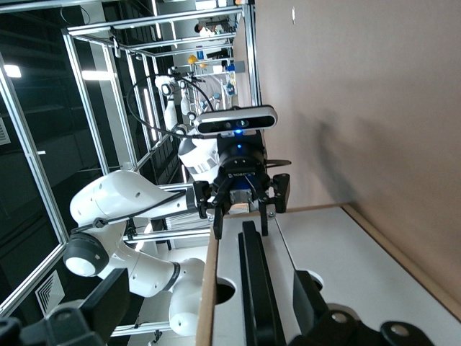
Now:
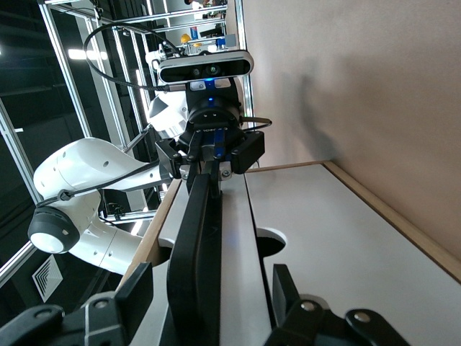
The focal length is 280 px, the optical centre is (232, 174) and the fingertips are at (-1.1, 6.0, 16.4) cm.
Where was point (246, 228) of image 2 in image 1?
[288, 269]
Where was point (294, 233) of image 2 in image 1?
[328, 276]
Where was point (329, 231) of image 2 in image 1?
[356, 274]
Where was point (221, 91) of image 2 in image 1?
[247, 137]
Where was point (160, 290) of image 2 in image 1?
[232, 327]
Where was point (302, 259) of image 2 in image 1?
[338, 300]
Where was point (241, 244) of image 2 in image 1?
[288, 285]
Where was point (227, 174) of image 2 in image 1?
[273, 215]
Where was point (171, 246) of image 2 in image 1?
[231, 285]
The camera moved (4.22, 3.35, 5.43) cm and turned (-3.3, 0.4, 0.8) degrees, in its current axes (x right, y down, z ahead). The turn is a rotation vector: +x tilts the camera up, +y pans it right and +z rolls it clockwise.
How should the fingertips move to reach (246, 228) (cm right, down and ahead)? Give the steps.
In image 1: (288, 269)
Lens distortion: small
Corrected for the turn = (288, 269) rotated by (3.3, -0.4, -0.8) degrees = (286, 250)
Shift in x = 286 - 246 = 40 px
Pixels from centre = 286 - 232 = 54 px
Depth = (focal length · move right - pixels from centre · move ahead) / shift = (280 · 4.22 - 54 · 5.43) / 40 = (1181.6 - 293.22) / 40 = 888.38 / 40 = 22.2 cm
Right of the camera = (x - centre x) · depth / focal length = (246 - 232) · 22.2 / 280 = 1.1 cm
Down from the camera = (y - centre y) · depth / focal length = (228 - 174) · 22.2 / 280 = 4.3 cm
From the fingertips = (right, down, depth) - fingertips = (1.1, 4.3, 22.2) - (-1.1, 6.0, 16.4) = (2.2, -1.7, 5.8) cm
Between the fingers? no
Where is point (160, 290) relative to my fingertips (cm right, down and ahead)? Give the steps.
In image 1: (232, 327)
Lens distortion: small
Corrected for the turn = (232, 327) rotated by (3.3, -0.4, -0.8) degrees = (232, 307)
Shift in x = 232 - 160 = 72 px
Pixels from centre = 232 - 232 = 0 px
Depth = (focal length · move right - pixels from centre · move ahead) / shift = (280 · 4.22 - 0 · 5.43) / 72 = (1181.6 - 0) / 72 = 1181.6 / 72 = 16.4 cm
Right of the camera = (x - centre x) · depth / focal length = (160 - 232) · 16.4 / 280 = -4.2 cm
Down from the camera = (y - centre y) · depth / focal length = (290 - 174) · 16.4 / 280 = 6.8 cm
From the fingertips = (right, down, depth) - fingertips = (-4.2, 6.8, 16.4) - (-1.1, 6.0, 16.4) = (-3.1, 0.8, 0.0) cm
Between the fingers? maybe
